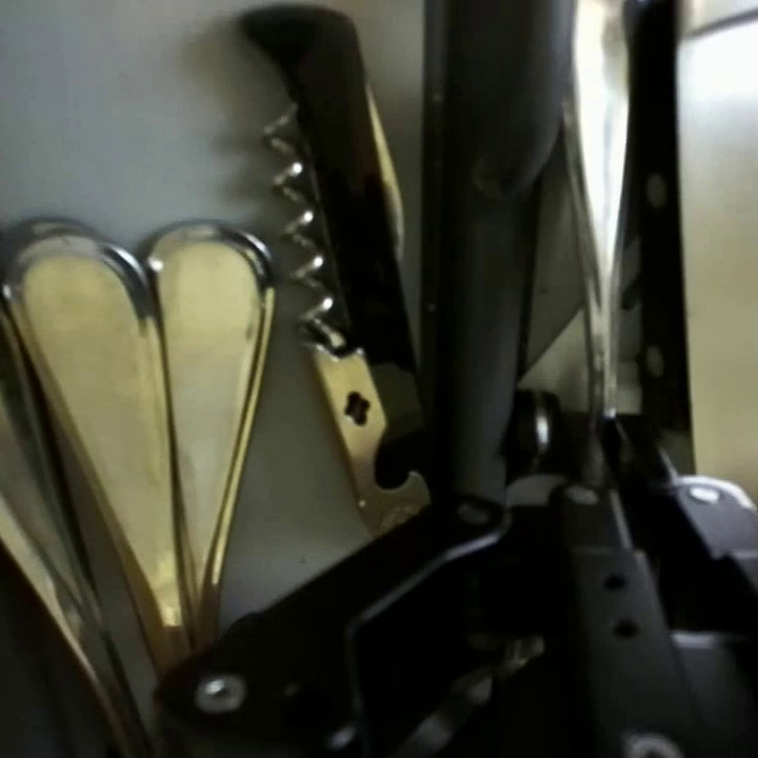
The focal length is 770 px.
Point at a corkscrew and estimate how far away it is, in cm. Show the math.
Location: (335, 182)
Edges: (289, 276), (397, 257)
Size in the image = sqrt((397 - 289)^2 + (276 - 257)^2) = 110 px
Real size ≈ 2.2 cm
Depth = focal length * real size / size in the image = 770 * 2.2 / 110 = 15.4 cm
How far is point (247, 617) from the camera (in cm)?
9.8
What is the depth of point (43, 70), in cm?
13.6
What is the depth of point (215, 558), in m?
0.181
